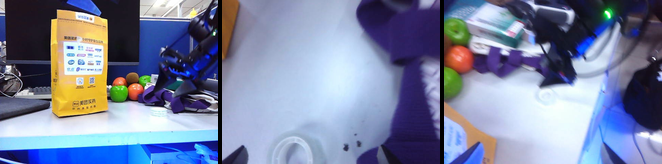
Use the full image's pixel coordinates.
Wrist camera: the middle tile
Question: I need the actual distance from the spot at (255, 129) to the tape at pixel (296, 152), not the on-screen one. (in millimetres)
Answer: 52 millimetres

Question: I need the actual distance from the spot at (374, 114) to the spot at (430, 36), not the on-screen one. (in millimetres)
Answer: 80 millimetres

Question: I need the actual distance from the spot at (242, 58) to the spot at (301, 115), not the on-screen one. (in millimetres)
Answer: 111 millimetres

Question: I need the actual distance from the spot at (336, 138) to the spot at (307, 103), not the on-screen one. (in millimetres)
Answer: 45 millimetres

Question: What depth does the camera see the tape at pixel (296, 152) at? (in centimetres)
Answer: 16.2 centimetres

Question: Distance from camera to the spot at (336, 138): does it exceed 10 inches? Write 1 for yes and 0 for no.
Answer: 0

